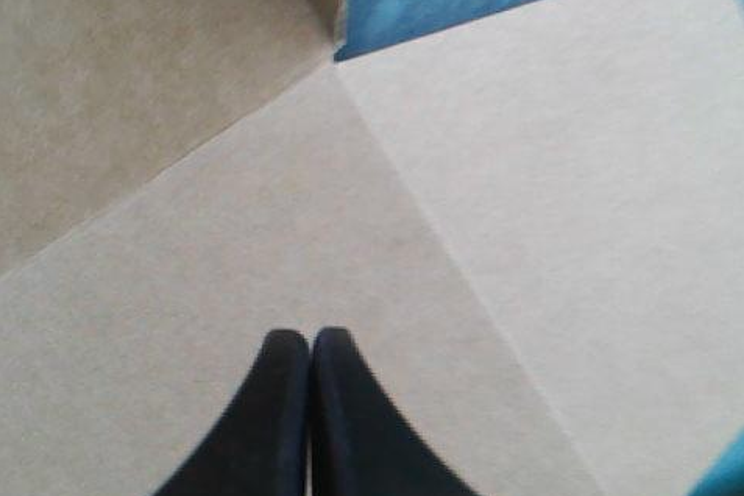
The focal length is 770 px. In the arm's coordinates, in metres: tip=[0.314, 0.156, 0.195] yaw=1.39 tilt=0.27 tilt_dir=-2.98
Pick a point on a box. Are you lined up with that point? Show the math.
Box: at (111, 236)
Going straight down, the gripper lands at: (329, 257)
Gap right in the image ≈ -0.062 m
Gap up in the image ≈ 0.004 m
Image right, in the arm's axes = (cos(yaw), sin(yaw)) = (cos(1.39), sin(1.39)) = (0.180, 0.984)
Image up, in the arm's axes = (-sin(yaw), cos(yaw)) = (-0.984, 0.180)
Move = gap right * image right + gap up * image up = -0.062 * (0.180, 0.984) + 0.004 * (-0.984, 0.180) = (-0.015, -0.060) m
New position = tip + move = (0.314, 0.156) + (-0.015, -0.060) = (0.299, 0.096) m
Distance to move = sqrt((-0.015)^2 + (-0.060)^2) = 0.062 m
Lined up (within 0.02 m)? 0.062 >= 0.02, so no
